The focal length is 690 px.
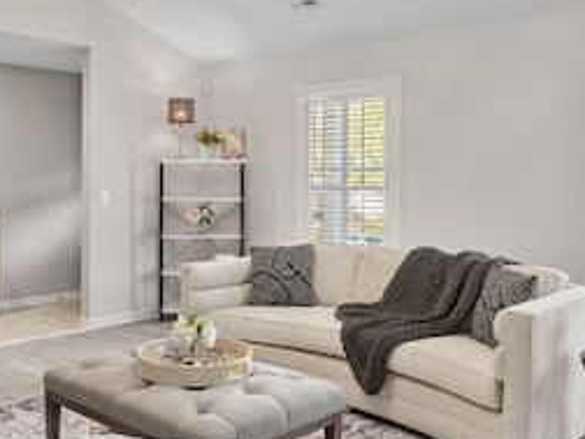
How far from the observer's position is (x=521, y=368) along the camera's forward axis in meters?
3.00

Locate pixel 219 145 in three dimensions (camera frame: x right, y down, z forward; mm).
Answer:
(-691, -691, 6268)

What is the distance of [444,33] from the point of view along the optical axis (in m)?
5.09

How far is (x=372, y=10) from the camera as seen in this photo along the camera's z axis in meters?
5.01

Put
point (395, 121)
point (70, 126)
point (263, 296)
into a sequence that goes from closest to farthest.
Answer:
point (263, 296) < point (395, 121) < point (70, 126)

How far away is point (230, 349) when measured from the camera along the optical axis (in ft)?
10.2

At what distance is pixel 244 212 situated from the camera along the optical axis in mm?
6430

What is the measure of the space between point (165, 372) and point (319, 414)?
0.63 m

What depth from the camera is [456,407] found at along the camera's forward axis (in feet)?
10.7

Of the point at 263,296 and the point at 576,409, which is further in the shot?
the point at 263,296

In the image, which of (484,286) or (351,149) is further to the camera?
(351,149)

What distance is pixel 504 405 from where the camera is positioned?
3.04 m

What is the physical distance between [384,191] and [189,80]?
228 centimetres

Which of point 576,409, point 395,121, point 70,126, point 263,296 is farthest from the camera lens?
point 70,126

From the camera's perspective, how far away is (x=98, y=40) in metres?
5.64

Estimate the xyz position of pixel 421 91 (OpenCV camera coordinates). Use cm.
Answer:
(94, -97, 522)

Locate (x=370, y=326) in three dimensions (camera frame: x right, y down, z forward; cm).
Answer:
(40, 56, 374)

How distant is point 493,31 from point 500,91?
0.43 m

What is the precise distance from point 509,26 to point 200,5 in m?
2.34

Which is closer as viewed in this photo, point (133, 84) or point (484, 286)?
point (484, 286)

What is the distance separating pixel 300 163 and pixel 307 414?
3.50 meters

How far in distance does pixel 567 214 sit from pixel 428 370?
180 centimetres

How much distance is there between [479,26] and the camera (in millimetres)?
4919
